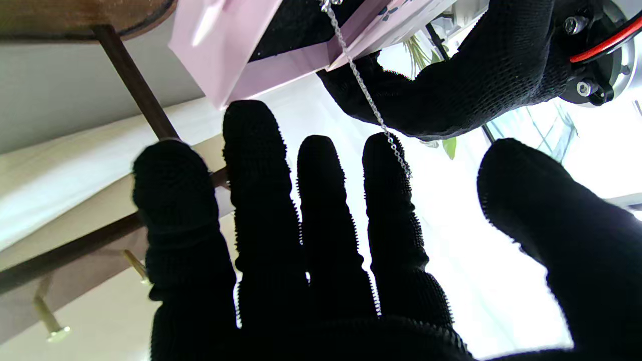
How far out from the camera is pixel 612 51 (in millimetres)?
139

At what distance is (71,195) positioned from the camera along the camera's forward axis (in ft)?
1.099

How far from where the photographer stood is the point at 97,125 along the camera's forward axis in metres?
0.357

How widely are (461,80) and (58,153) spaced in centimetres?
43.6

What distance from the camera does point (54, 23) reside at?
193 mm

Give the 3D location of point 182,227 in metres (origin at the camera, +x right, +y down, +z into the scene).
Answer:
(-0.035, 0.012, 0.066)

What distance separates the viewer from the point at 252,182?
7.6 centimetres

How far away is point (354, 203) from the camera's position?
1.944 ft

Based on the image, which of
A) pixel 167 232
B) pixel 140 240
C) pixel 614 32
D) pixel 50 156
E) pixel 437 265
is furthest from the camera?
pixel 437 265

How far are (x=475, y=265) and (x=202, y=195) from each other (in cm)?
80.8

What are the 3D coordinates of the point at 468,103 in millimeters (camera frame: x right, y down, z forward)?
(72, -38, 140)

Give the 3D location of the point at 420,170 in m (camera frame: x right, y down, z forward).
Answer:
(0.243, -0.020, 0.717)

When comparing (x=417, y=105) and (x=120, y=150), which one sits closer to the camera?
(x=417, y=105)

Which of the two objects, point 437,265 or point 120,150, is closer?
point 120,150

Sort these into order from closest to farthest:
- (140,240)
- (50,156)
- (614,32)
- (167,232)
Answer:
(167,232), (614,32), (140,240), (50,156)

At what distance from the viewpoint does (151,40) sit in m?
0.272

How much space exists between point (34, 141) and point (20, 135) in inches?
0.99

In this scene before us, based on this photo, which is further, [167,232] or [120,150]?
[120,150]

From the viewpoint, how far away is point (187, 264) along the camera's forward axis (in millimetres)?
72

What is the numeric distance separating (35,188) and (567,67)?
509 millimetres

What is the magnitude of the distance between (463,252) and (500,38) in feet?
2.292

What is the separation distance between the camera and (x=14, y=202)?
0.305 m
